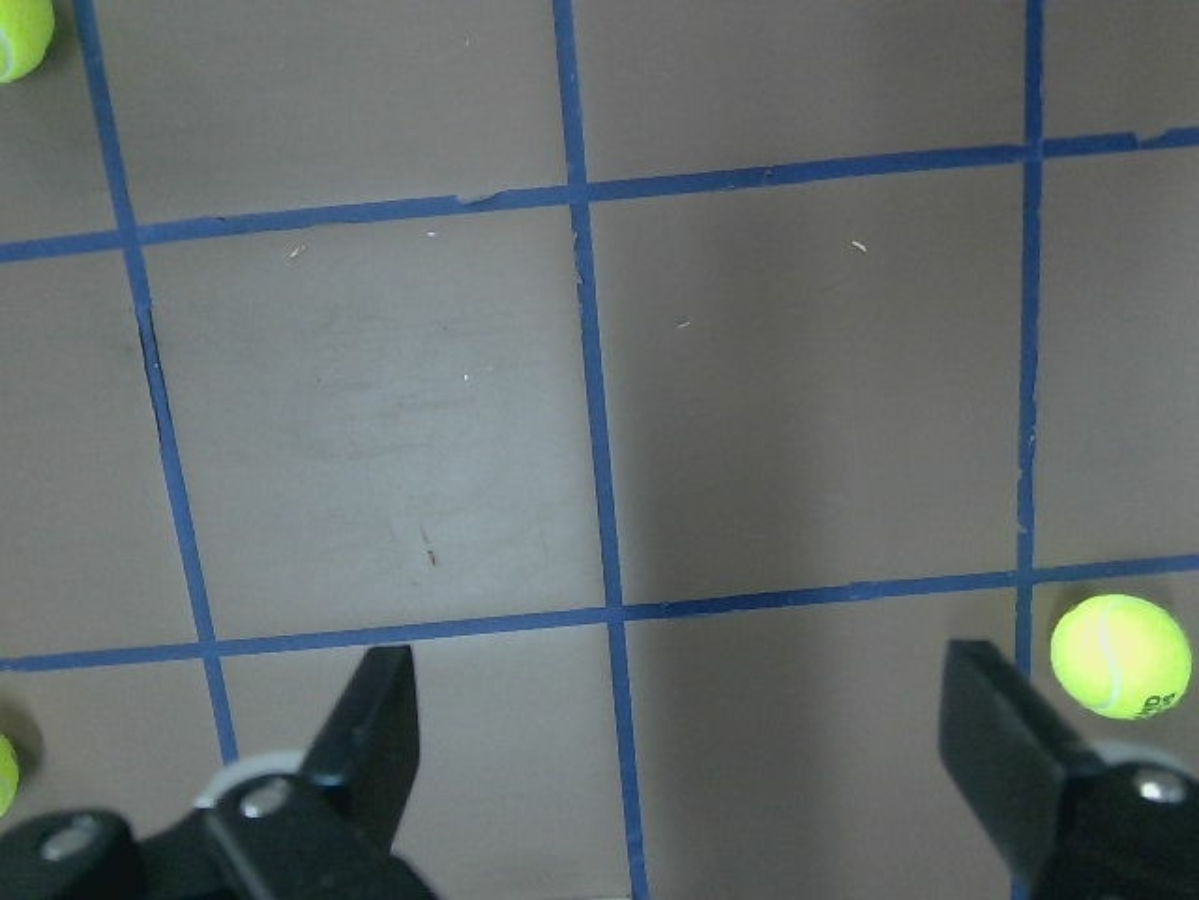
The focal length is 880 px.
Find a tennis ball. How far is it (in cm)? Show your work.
Pixel: (1117, 647)
Opposite edges: (1121, 595), (1121, 719)
Span in pixels = 719 − 595 = 124 px
Physical span ≈ 6.6 cm
Depth = focal length × physical span / span in pixels = 880 × 6.6 / 124 = 46.8 cm
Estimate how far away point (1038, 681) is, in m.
0.525
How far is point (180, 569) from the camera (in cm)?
50.3
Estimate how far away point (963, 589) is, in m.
0.512
